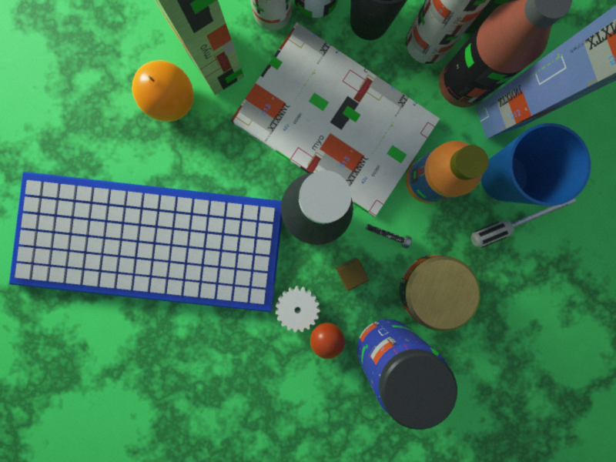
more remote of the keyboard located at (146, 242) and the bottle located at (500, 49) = The keyboard.
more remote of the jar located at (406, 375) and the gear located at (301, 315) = The gear.
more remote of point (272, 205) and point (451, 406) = Point (272, 205).
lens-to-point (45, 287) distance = 17 inches.
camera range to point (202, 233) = 17 inches.
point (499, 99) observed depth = 16 inches.
